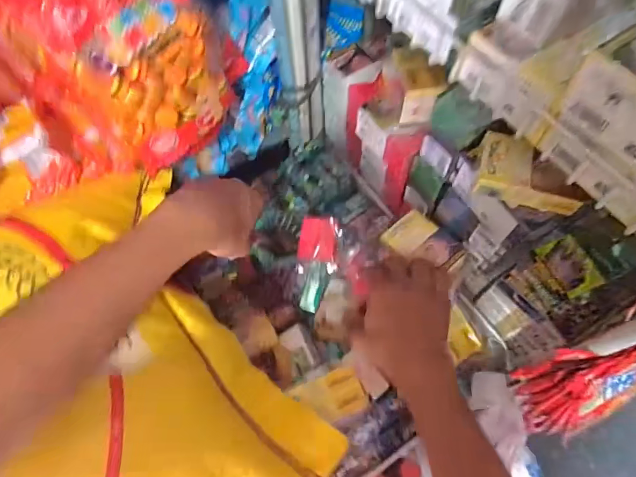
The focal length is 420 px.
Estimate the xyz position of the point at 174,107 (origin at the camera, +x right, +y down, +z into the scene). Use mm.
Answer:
(-147, -134, 428)

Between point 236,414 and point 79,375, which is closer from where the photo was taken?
point 79,375

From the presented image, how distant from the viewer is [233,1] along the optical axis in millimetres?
511

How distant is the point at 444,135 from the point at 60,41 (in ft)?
1.143

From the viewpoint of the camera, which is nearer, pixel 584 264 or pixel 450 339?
pixel 584 264

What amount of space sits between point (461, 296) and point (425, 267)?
135 mm

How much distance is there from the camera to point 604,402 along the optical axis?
380 mm

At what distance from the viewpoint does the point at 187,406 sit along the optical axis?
14.52 inches

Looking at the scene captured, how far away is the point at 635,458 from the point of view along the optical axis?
3.656ft

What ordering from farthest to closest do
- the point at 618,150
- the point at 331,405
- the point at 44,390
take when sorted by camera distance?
the point at 331,405, the point at 44,390, the point at 618,150

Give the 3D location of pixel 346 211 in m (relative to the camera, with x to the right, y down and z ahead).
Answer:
(0.042, -0.040, 0.615)

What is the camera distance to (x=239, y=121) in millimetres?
583

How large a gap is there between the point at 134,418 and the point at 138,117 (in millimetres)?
279

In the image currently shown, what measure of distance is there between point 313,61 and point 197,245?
328 mm

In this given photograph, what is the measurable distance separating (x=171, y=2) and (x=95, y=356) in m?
0.306

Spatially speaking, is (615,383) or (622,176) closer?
(622,176)

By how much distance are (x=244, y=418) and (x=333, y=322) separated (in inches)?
7.32

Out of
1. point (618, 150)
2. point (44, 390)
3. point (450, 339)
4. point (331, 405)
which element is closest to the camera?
point (618, 150)

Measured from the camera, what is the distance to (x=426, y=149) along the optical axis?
45.6 cm

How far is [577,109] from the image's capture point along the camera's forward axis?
0.266 meters

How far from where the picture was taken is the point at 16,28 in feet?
1.383

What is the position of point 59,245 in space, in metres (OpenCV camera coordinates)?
(-0.234, 0.007, 0.379)

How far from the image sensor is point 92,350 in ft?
1.005
